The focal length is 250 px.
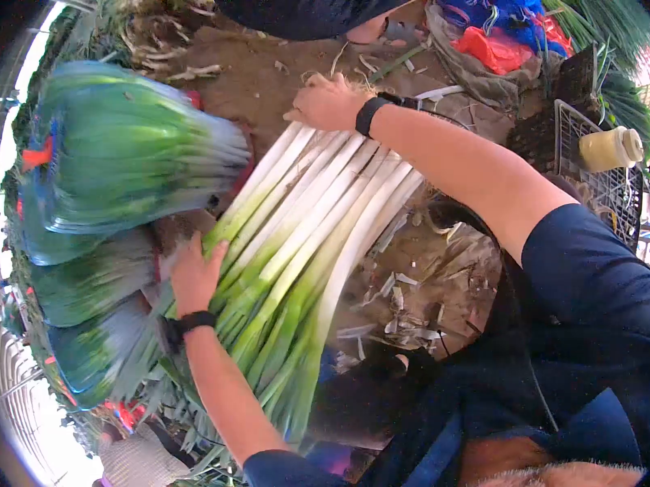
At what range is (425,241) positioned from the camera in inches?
28.48

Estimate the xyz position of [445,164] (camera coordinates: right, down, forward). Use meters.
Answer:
(0.129, -0.085, 0.236)

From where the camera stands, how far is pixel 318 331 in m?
0.378

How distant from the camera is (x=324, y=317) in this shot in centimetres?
37.7

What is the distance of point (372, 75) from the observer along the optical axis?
0.668 meters

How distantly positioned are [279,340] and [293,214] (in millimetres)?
208

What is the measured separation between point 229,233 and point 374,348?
606 millimetres

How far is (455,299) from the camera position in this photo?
724mm

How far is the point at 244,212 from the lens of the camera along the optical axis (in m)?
0.410

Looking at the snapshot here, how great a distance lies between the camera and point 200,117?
50.8 centimetres

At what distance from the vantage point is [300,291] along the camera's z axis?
0.389 meters

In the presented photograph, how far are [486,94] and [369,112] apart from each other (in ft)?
2.017

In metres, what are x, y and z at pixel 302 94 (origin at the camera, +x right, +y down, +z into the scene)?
(-0.042, -0.253, 0.370)

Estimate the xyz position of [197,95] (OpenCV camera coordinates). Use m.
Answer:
(-0.507, -0.568, 0.747)

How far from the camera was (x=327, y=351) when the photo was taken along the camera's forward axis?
2.670 feet
